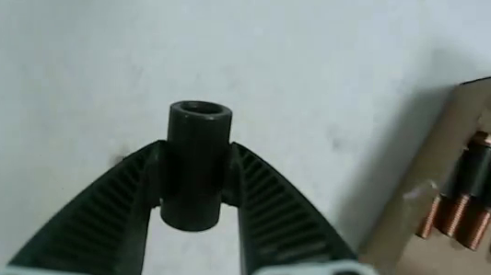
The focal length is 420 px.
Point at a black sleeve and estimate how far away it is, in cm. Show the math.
Pixel: (198, 159)
Edges: (189, 231), (202, 101)
Size in the image = √((202 − 189)² + (231 − 101)²) = 131 px
Real size ≈ 4.3 cm
Depth = focal length × real size ÷ size in the image = 420 × 4.3 ÷ 131 = 13.8 cm
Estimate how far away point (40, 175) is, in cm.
29.7
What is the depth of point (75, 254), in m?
0.087
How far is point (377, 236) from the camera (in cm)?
26.7
